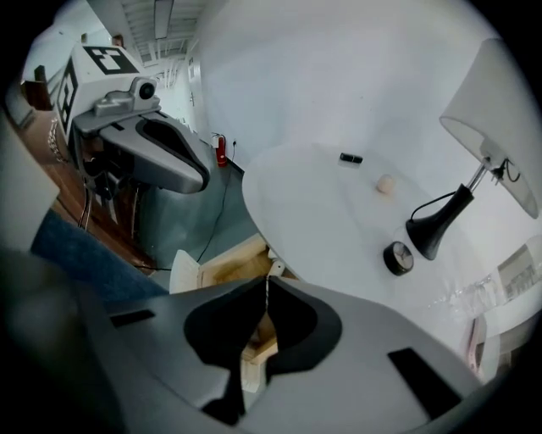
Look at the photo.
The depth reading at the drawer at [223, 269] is 30.9 centimetres.
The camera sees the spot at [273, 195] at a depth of 22.3 centimetres.
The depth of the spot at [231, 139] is 158.9 centimetres.
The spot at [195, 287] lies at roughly 22.1 centimetres from the camera.
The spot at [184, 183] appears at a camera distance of 9.4 centimetres.
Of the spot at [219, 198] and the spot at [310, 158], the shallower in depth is the spot at [310, 158].
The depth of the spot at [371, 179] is 29.5 centimetres.
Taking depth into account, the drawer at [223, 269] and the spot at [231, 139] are 178.2 centimetres apart.
